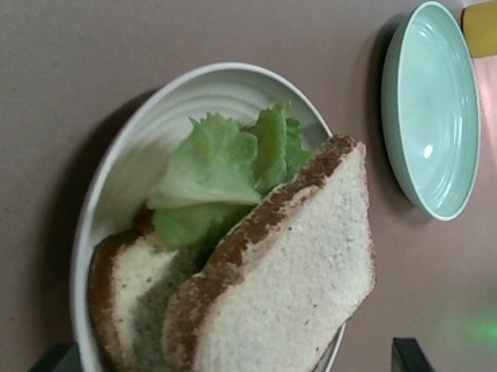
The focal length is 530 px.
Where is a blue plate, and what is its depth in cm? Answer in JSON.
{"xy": [432, 131], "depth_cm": 52.0}
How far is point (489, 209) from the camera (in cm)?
67.3
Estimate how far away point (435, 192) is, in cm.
50.9
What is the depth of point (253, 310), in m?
0.210
